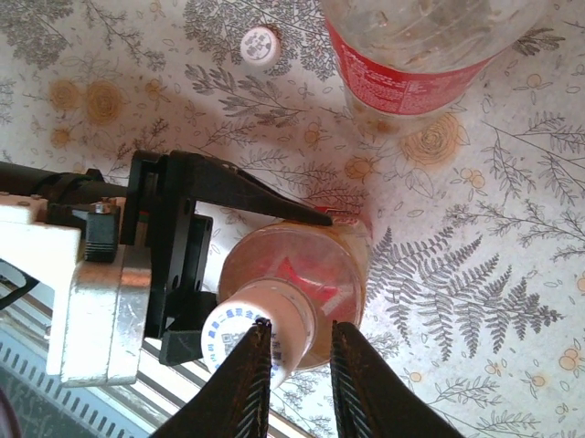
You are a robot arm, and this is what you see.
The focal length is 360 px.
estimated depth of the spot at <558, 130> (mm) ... 245
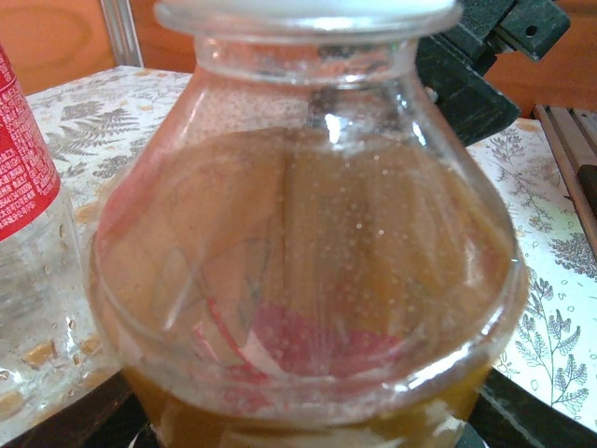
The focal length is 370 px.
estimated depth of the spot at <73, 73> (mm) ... 642
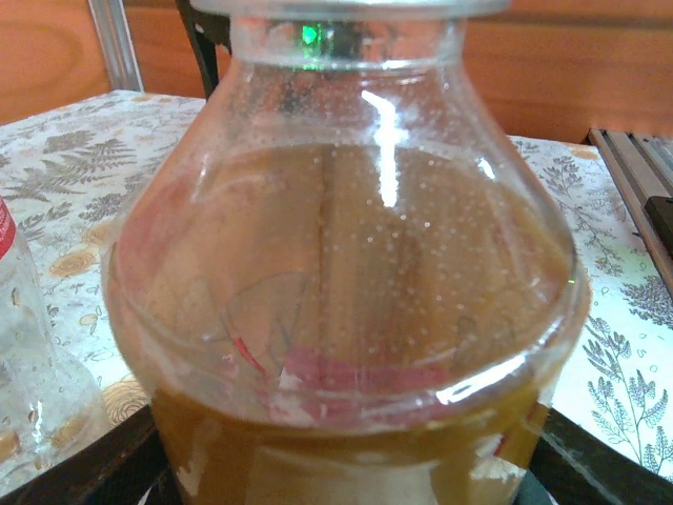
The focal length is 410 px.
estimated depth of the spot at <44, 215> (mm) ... 330
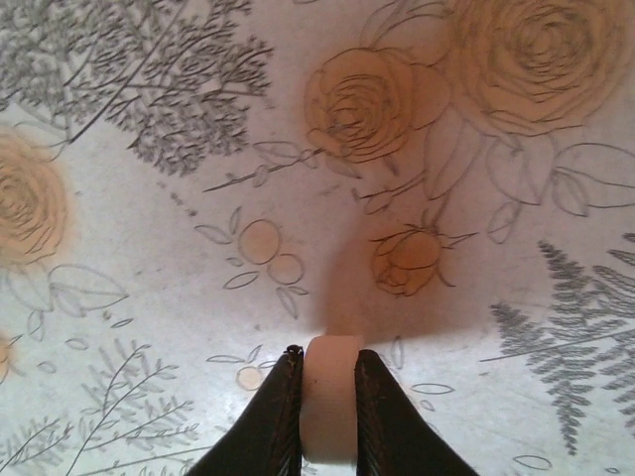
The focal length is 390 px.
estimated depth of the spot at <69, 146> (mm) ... 105
